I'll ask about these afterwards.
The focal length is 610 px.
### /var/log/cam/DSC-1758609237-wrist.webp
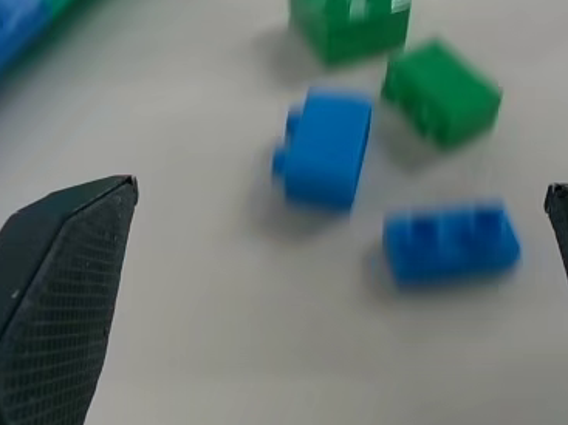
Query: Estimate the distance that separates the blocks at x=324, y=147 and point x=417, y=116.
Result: around 0.036 metres
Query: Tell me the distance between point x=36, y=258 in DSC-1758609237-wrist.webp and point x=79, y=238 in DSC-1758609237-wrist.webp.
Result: around 0.009 metres
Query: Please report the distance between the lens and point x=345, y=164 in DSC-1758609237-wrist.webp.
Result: around 0.166 metres
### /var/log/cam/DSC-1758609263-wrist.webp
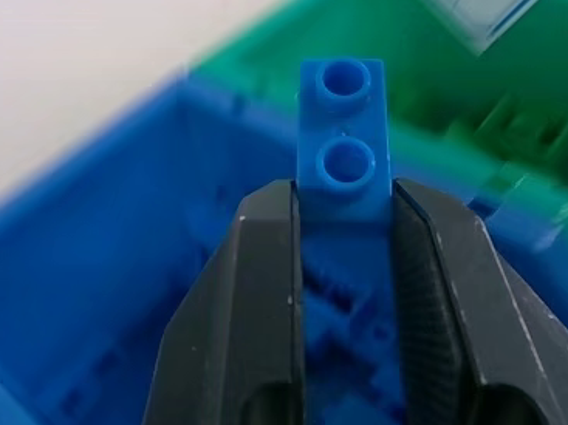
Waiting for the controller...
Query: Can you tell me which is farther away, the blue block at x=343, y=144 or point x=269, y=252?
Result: the blue block at x=343, y=144
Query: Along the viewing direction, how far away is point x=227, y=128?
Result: around 0.203 metres
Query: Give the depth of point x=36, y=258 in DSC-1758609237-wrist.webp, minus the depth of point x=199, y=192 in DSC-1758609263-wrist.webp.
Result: -0.149 metres
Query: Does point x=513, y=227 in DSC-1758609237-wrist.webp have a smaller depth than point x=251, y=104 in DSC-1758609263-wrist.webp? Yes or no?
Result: yes
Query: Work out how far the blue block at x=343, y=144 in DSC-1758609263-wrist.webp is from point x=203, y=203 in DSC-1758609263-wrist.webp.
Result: around 0.132 metres
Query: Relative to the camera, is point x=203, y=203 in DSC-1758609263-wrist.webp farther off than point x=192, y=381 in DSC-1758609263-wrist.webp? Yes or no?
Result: yes
